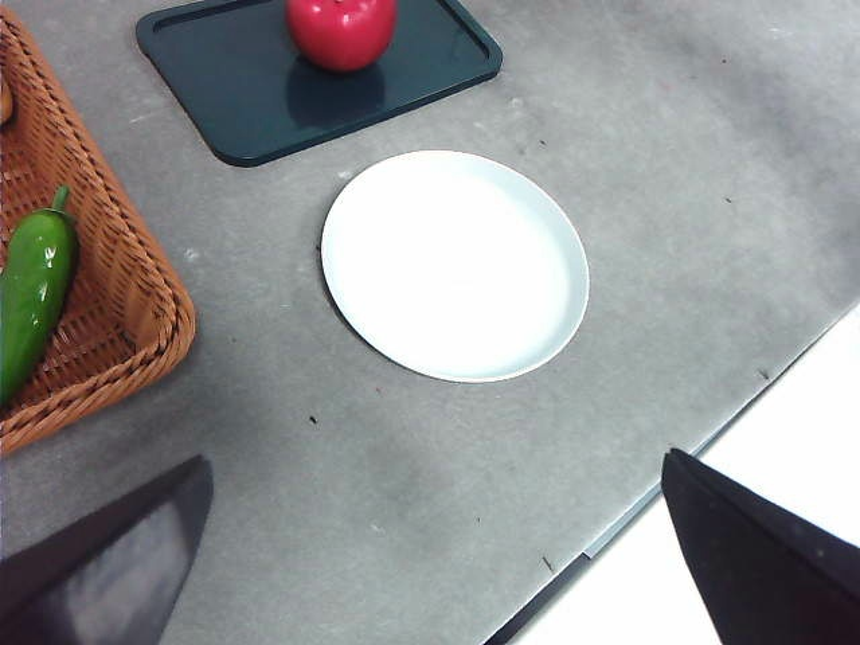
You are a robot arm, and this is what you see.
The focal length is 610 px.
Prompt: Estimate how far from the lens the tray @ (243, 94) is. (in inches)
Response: About 18.2 inches

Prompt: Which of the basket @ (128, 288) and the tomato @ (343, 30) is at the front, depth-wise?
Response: The basket

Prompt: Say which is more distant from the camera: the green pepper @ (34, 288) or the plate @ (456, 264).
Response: The plate

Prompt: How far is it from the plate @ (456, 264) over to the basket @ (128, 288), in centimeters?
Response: About 20.6 centimeters

